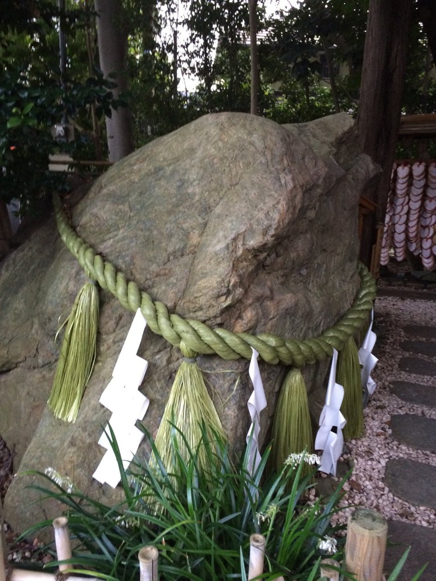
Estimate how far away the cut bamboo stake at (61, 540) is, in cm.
112.6
